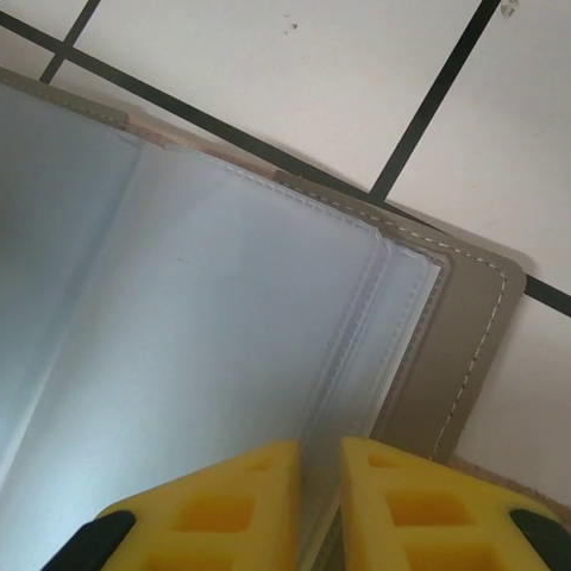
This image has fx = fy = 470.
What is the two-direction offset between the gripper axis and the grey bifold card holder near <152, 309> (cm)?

Left: 3.6 centimetres and up: 2.3 centimetres.

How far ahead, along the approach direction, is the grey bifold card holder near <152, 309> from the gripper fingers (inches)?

0.8 inches.

